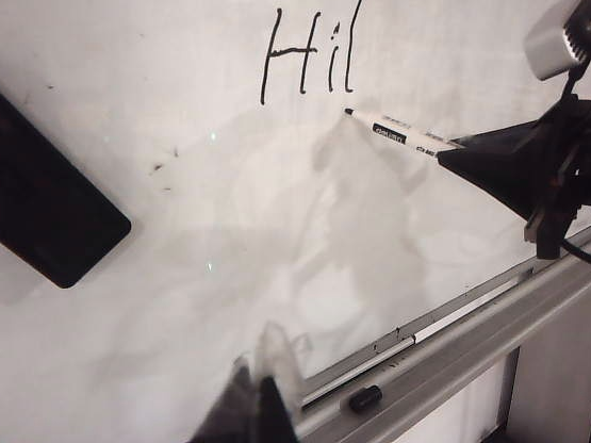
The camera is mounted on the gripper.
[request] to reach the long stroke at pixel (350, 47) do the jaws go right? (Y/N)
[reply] Y
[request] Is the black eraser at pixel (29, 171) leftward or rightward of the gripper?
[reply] left
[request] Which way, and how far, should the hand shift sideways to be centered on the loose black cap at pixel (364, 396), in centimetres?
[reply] 7.1 cm to the right
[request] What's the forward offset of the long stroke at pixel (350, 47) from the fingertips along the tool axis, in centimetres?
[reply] 31.2 cm
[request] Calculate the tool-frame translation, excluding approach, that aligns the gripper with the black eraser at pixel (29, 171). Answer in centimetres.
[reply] 12.0 cm to the left, 2.5 cm down
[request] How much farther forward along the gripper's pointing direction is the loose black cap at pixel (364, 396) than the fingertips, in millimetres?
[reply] 253 mm
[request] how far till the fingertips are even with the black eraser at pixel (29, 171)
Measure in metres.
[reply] 0.139 m
